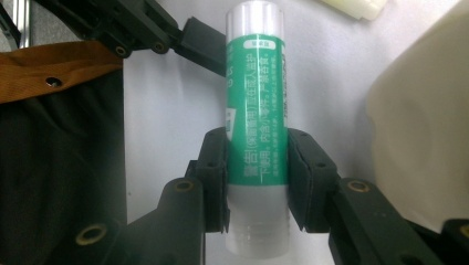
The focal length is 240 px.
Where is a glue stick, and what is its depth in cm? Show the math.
Position in the image: (258, 240)
Opposite edges: (227, 129), (287, 129)
Span in pixels = 287 - 227 = 60 px
Real span: about 2.0 cm
Depth = focal length * real span / span in pixels = 240 * 2.0 / 60 = 8.0 cm
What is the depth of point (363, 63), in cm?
14.4
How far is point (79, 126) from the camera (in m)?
0.237
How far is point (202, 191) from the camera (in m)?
0.067
